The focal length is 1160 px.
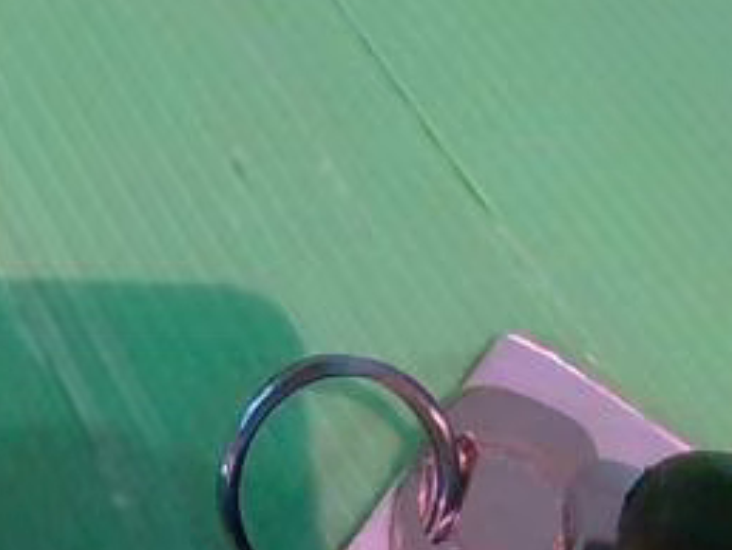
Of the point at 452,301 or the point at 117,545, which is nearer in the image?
the point at 117,545

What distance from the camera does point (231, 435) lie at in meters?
0.112

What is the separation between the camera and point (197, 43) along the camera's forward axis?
0.459ft

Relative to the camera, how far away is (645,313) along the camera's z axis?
0.134 meters

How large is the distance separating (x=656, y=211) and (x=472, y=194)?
2.3 centimetres

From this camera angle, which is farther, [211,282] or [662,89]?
[662,89]

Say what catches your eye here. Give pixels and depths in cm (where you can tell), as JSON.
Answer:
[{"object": "keys", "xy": [509, 520], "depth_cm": 11.0}, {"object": "silver key ring", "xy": [333, 477]}]

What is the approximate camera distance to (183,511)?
10.6 cm

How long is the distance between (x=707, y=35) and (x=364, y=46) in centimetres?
4.8

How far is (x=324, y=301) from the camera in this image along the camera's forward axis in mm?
123

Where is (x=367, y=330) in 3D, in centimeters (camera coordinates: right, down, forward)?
(0.0, 0.6, 12.3)

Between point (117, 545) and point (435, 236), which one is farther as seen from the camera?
point (435, 236)

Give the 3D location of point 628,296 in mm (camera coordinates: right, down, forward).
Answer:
(29, 3, 135)

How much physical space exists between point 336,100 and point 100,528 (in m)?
0.061

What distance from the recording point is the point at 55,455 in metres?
0.106

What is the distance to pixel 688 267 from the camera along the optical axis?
14.0cm

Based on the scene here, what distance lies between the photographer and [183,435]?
0.362ft

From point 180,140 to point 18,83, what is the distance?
0.020 m
